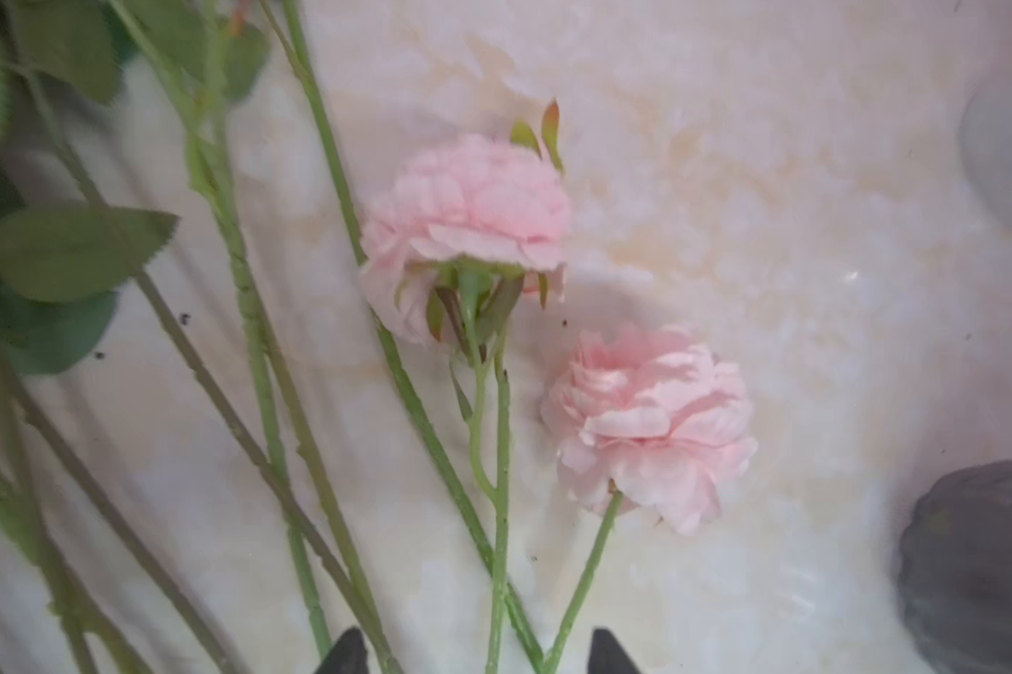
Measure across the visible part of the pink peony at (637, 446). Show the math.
True span: about 6.8 cm
Endpoints: (600, 512), (698, 341)
Apparent span = sqrt((698 - 600)^2 + (512 - 341)^2) = 197 px
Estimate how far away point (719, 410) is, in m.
0.151
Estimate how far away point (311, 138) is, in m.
0.199
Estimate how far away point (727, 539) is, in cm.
20.6
